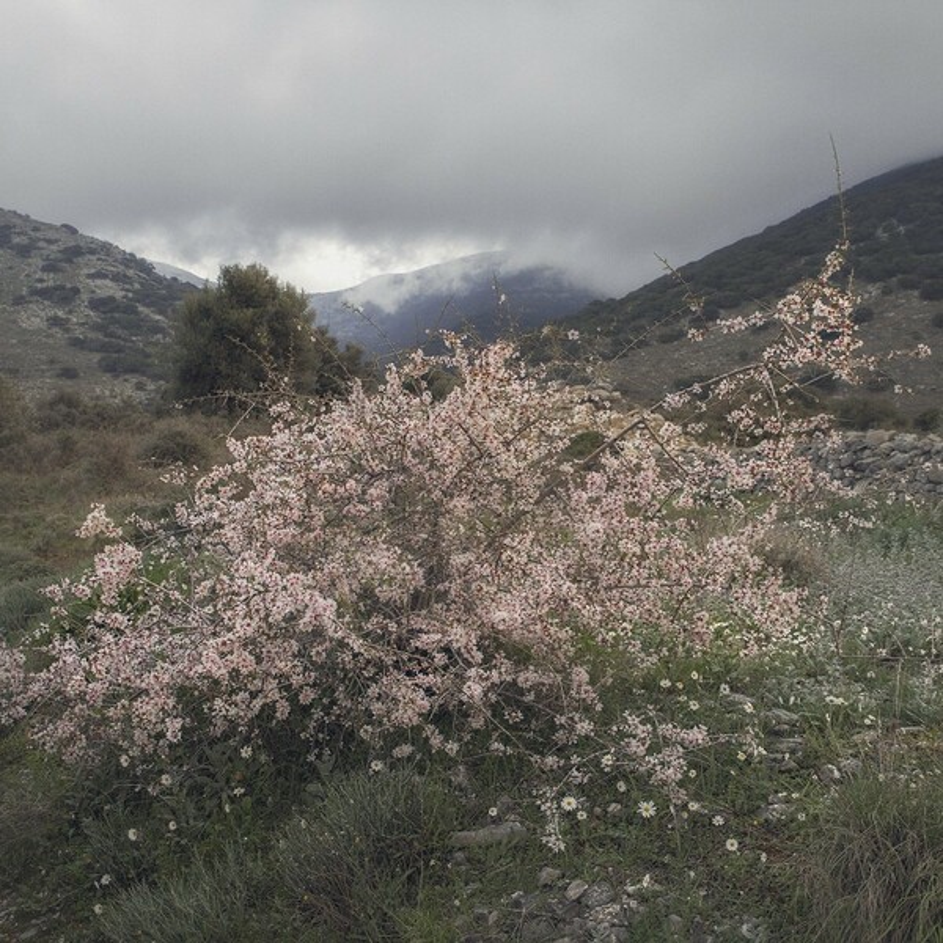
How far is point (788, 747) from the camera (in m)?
3.854
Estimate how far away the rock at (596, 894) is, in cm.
310.2
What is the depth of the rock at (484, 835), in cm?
352.0
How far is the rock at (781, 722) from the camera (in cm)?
412.1
